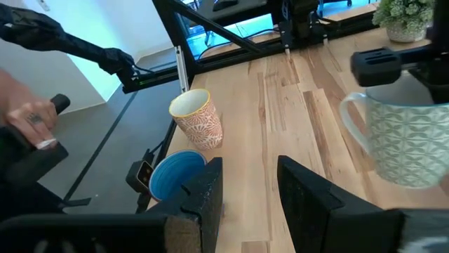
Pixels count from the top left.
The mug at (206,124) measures 0.074 metres across.
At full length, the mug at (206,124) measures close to 0.128 metres.
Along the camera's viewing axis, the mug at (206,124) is 0.431 metres out.
